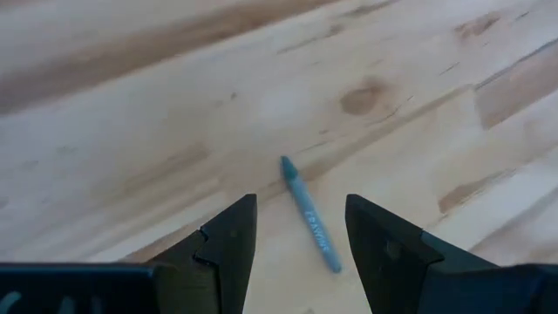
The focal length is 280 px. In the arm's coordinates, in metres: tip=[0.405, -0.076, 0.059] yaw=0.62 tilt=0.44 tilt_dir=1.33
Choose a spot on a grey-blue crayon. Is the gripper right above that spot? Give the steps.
Grey-blue crayon: at (297, 187)
Where the gripper would land: (261, 183)
Offset right in the image ≈ 0.023 m
Offset up in the image ≈ -0.003 m
Image right, in the arm's axes = (cos(yaw), sin(yaw)) = (cos(0.62), sin(0.62)) = (0.814, 0.581)
Image up, in the arm's axes = (-sin(yaw), cos(yaw)) = (-0.581, 0.814)
Move = offset right × image right + offset up × image up = 0.023 × (0.814, 0.581) + (-0.003) × (-0.581, 0.814) = (0.020, 0.011) m
Target = tip + move = (0.405, -0.076) + (0.020, 0.011) = (0.425, -0.065) m
Length of the move = √(0.020² + 0.011²) = 0.023 m
Lined up (within 0.02 m)? 0.023 ≥ 0.02, so no
